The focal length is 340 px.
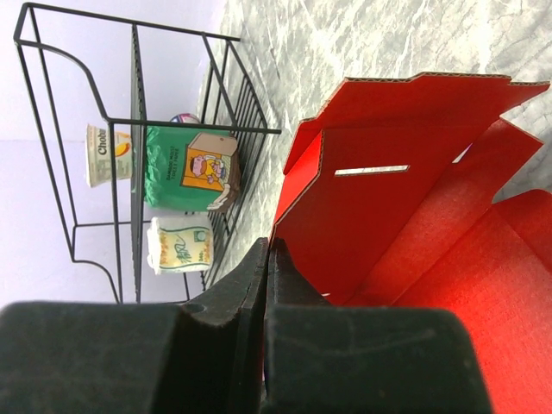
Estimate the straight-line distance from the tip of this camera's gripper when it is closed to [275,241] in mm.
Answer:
13

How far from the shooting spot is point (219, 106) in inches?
22.01

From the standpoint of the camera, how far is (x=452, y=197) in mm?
162

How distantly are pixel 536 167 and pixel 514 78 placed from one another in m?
0.042

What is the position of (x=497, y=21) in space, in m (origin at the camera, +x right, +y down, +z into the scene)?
(0.100, -0.085, 0.156)

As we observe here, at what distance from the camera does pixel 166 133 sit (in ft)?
1.319

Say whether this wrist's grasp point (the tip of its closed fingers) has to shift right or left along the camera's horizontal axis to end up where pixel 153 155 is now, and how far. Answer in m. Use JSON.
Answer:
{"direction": "left", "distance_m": 0.144}

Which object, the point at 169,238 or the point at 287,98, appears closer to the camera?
the point at 287,98

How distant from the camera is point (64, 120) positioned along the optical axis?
2.386 ft

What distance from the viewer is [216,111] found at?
0.556m

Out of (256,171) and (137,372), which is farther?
(256,171)

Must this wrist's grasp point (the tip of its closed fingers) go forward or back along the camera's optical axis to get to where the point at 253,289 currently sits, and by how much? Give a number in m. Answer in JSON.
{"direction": "back", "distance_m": 0.060}

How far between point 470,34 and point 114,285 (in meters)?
0.753

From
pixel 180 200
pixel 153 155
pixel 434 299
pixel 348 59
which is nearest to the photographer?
pixel 434 299

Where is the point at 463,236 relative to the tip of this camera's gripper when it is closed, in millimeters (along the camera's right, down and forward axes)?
(93, -3, 14)

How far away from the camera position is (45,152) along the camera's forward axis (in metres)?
0.432

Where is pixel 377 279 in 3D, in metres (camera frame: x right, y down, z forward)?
(0.059, 0.046, 0.211)

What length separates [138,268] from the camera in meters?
0.538

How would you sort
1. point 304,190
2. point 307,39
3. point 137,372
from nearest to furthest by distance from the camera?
1. point 137,372
2. point 304,190
3. point 307,39

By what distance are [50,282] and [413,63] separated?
760mm

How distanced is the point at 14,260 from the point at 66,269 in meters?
0.095

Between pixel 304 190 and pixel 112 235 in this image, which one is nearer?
pixel 304 190

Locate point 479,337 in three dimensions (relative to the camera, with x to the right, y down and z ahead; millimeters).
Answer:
(92, 62, 157)

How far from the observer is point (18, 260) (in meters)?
0.667

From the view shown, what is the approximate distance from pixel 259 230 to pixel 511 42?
0.333 metres

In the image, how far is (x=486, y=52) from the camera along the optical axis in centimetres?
16.1

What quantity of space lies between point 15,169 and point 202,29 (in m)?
0.508
